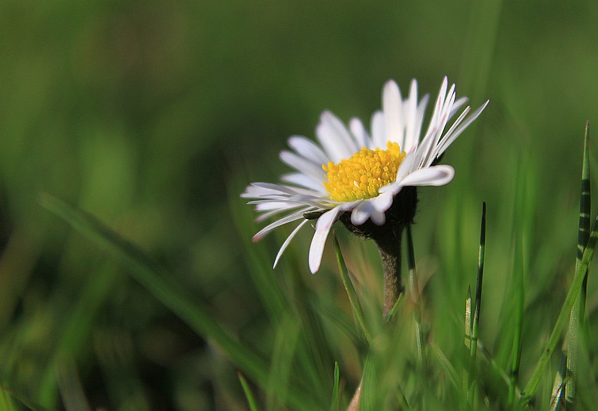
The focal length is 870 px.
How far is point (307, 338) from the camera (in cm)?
7.5
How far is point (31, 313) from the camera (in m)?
0.09
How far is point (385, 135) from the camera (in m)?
0.08
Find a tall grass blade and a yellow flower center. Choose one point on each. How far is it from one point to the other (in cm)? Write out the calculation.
Tall grass blade: pixel (584, 287), depth ≈ 6.5 cm
Yellow flower center: pixel (363, 173), depth ≈ 7.4 cm
Difference across the image ≈ 1.8 cm
Depth difference = 7.4 - 6.5 = 0.9 cm
Straight-line distance = √(difference across the image² + depth difference²) = √(1.8² + 0.9²) = 2.0 cm
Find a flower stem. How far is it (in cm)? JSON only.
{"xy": [391, 272], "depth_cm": 7.2}
